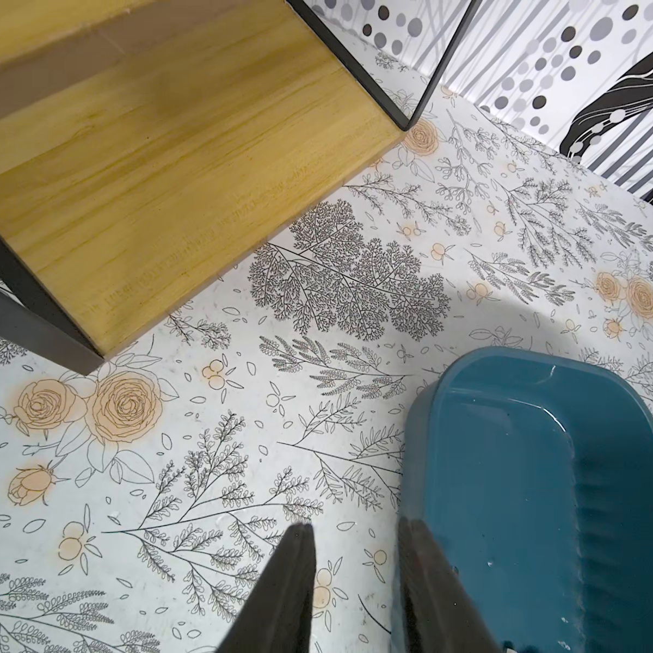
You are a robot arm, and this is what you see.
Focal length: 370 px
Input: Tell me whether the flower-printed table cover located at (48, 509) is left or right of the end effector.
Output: left
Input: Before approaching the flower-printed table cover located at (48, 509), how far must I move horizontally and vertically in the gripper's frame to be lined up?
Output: left 15.9 cm, then down 8.0 cm
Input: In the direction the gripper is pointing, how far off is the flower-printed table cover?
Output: 7.0 cm
